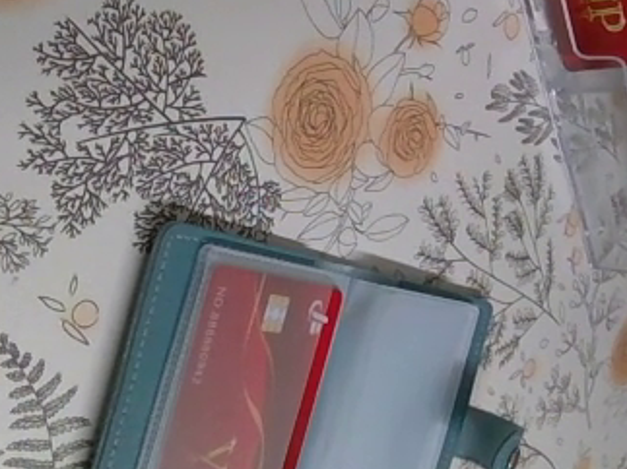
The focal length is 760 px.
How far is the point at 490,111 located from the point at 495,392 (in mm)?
120

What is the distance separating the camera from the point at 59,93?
0.17 m

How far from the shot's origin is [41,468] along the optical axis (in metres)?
0.18

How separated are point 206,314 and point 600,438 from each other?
0.934 feet

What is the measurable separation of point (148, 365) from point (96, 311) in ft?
0.06

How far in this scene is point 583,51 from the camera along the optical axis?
29.1 cm

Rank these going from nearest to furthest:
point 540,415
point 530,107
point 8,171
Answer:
point 8,171 < point 530,107 < point 540,415

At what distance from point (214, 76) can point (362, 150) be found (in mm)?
62

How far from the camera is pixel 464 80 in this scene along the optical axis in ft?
0.89

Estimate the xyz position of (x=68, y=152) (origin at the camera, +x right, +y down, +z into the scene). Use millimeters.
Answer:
(-58, -20, 174)

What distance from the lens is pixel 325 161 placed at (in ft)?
0.76

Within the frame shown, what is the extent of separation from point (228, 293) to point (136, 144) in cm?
4.7

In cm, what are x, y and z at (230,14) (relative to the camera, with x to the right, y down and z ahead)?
(-2.2, -5.8, 19.8)

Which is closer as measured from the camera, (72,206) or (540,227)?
(72,206)

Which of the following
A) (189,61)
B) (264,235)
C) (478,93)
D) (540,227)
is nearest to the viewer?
(189,61)

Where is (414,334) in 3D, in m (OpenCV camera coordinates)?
(0.034, 0.034, 0.264)

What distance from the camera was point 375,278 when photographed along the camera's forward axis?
0.822 ft

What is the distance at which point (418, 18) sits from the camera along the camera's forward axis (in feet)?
0.81

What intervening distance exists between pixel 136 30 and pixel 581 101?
0.20 meters

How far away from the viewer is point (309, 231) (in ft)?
0.77

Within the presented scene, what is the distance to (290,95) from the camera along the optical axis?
0.22 meters

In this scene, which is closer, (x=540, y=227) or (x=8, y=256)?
(x=8, y=256)

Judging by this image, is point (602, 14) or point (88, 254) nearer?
point (88, 254)
